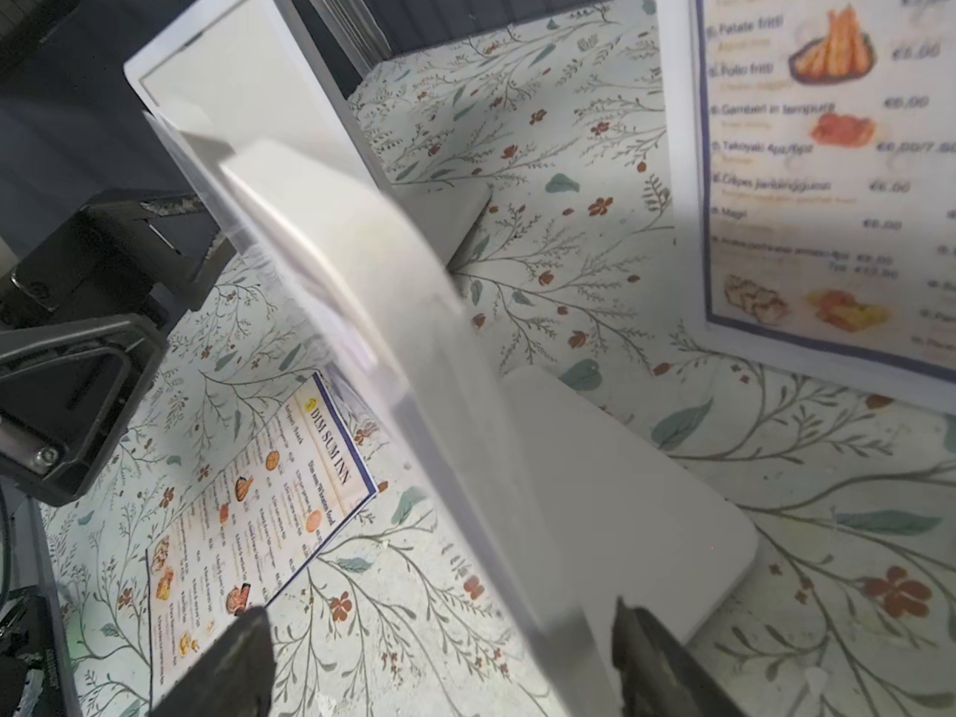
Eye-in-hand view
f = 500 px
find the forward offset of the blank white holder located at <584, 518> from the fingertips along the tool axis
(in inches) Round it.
5
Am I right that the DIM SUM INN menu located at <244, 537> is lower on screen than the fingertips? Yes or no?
No
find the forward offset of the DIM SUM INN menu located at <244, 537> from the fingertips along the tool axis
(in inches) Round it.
8
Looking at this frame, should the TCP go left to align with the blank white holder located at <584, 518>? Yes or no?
No
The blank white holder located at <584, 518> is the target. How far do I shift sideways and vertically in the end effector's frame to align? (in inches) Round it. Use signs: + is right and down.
[2, 3]
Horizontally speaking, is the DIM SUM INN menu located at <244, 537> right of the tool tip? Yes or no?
No
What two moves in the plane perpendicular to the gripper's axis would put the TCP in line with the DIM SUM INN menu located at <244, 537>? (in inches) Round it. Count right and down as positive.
[-6, 7]
